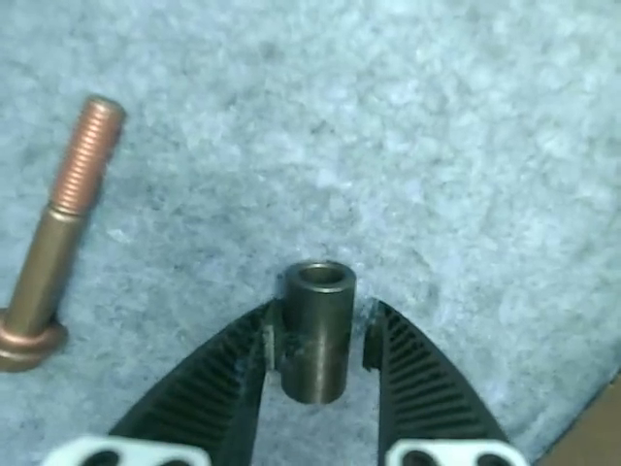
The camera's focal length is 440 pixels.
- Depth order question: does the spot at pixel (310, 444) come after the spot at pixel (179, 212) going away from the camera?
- yes
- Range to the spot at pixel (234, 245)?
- 4.6 inches
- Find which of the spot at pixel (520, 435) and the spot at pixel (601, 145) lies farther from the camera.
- the spot at pixel (520, 435)
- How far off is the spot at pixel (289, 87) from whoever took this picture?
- 4.0 inches
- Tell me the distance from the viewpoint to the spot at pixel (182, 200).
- 4.4 inches
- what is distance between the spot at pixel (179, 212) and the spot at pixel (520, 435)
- 4.8 inches
